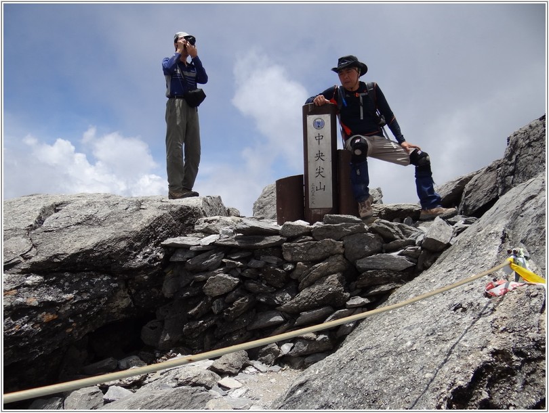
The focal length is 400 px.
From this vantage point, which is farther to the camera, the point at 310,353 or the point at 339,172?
the point at 339,172

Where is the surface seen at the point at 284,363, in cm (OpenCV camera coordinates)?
(14, 230, 579)

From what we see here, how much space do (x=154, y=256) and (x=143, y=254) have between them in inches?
7.9

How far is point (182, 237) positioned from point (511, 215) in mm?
5083

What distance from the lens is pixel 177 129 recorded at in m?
8.56

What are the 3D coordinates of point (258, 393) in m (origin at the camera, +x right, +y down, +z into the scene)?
(-0.20, 2.39, 5.06)

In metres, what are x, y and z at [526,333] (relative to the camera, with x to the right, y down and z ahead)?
(2.05, 1.03, 3.21)

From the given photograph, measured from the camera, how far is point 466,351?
3.26 meters

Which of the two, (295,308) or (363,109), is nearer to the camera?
(295,308)

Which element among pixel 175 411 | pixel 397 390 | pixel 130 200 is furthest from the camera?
pixel 130 200

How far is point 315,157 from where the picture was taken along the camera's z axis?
7434 mm

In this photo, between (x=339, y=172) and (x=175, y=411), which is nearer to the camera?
(x=175, y=411)

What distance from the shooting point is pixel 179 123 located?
8547 mm

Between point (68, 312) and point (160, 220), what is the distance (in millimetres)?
2010

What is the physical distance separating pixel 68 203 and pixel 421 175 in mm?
6436

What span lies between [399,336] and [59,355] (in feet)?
17.1

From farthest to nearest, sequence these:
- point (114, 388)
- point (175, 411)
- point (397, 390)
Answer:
point (114, 388) > point (175, 411) > point (397, 390)

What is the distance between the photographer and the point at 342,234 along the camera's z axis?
6.25m

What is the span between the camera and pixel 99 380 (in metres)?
2.69

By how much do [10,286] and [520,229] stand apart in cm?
688

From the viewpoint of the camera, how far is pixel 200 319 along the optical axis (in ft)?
21.0

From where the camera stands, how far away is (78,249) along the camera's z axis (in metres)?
6.15

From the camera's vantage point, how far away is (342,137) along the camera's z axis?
7.50 meters
